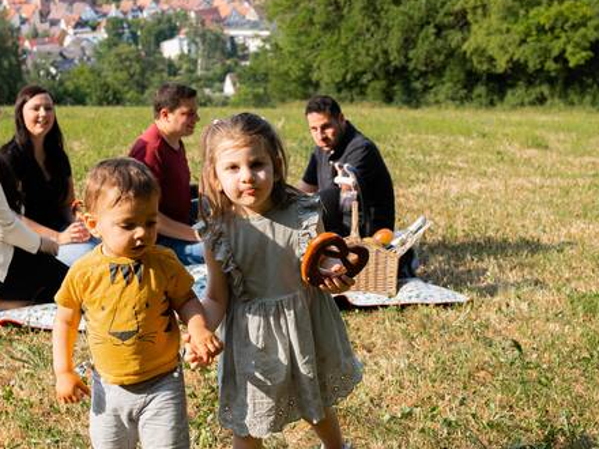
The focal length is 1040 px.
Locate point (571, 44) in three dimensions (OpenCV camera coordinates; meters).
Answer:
(9.75, -6.51, 38.27)

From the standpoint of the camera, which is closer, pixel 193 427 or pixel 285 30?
pixel 193 427

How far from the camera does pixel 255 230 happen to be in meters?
4.03

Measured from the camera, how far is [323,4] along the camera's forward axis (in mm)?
44101

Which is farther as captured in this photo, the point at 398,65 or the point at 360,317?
the point at 398,65

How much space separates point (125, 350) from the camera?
3.93 m

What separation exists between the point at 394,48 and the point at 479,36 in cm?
355

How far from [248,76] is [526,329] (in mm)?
47542

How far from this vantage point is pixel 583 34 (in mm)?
38008

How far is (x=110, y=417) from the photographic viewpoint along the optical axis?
406cm

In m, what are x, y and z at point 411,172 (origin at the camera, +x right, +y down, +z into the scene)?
(1.49, -0.70, 14.08)

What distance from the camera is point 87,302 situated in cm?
396

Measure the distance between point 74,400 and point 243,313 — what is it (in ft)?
2.41

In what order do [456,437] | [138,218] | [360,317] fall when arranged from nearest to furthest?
[138,218] < [456,437] < [360,317]

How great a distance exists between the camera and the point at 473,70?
43.9 metres

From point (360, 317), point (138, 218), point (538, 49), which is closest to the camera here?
point (138, 218)

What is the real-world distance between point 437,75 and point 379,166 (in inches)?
1463

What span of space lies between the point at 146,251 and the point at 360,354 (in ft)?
9.07

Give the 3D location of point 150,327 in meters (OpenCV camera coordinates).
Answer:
(-0.57, 0.39, 3.94)

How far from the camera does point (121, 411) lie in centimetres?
402

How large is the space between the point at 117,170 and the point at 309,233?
30.5 inches

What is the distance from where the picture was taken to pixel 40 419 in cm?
534

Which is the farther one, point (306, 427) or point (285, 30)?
point (285, 30)
